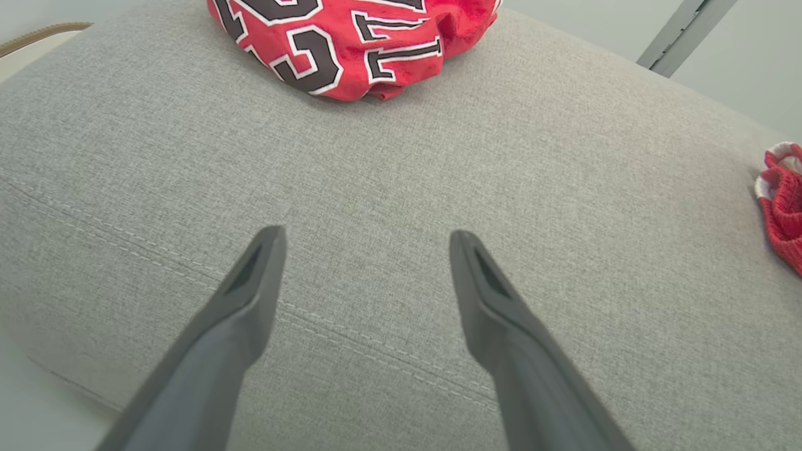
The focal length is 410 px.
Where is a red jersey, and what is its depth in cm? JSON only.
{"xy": [347, 19], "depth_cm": 25.9}
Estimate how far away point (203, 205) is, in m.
0.22
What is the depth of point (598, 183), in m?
0.28
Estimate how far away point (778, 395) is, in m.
0.22
